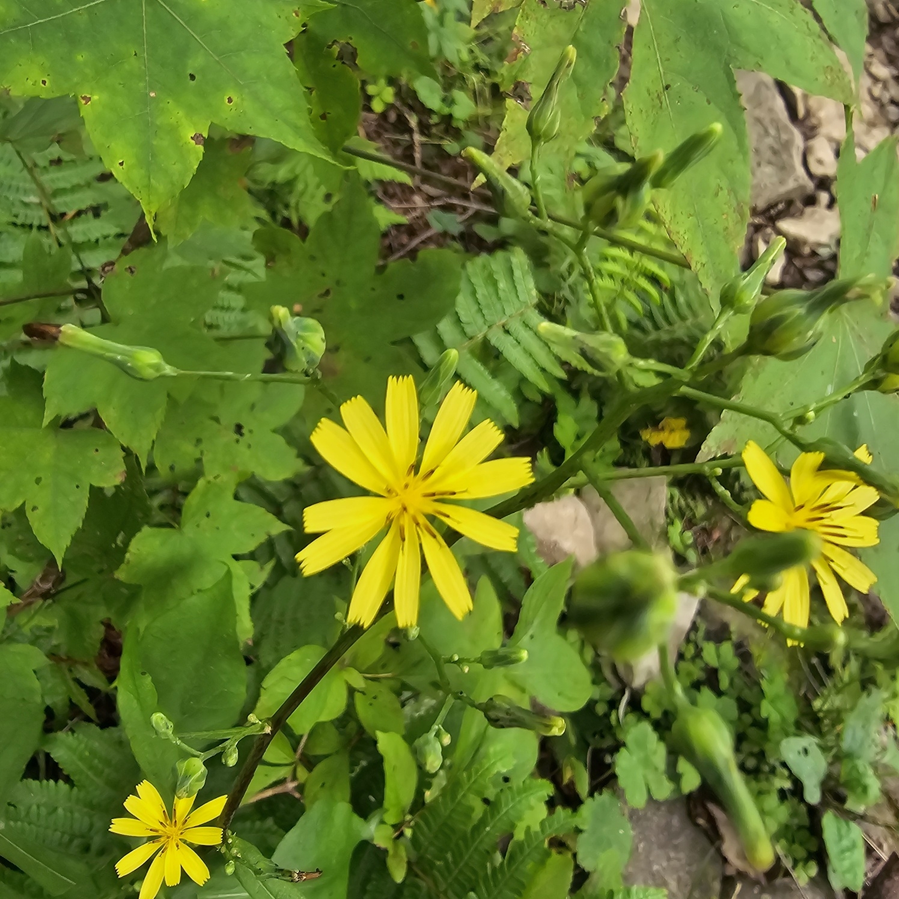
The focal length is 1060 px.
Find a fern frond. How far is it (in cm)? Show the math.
Position in the image: (494, 326)
Edge pixels: (489, 256), (507, 423)
Size in pixels = √((507 − 489)² + (423 − 256)²) = 168 px
Actual size ≈ 4.3 cm
Depth = focal length × actual size / size in pixels = 1060 × 4.3 / 168 = 27.1 cm
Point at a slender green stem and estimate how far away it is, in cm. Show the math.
Position in the image: (283, 717)
Edge pixels: (219, 822), (355, 625)
Size in pixels = √((355 − 219)² + (822 − 625)²) = 239 px
Actual size ≈ 3.6 cm
Depth = focal length × actual size / size in pixels = 1060 × 3.6 / 239 = 16.0 cm
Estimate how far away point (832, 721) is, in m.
0.305
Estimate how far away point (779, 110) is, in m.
0.360
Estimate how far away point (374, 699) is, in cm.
20.3
